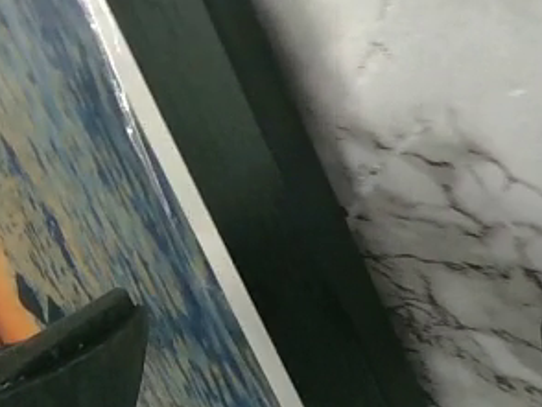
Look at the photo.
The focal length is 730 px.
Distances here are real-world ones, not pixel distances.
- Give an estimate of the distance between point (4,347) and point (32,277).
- 0.031 meters.
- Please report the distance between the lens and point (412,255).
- 0.155 meters.
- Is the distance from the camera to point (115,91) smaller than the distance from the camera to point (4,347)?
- Yes.
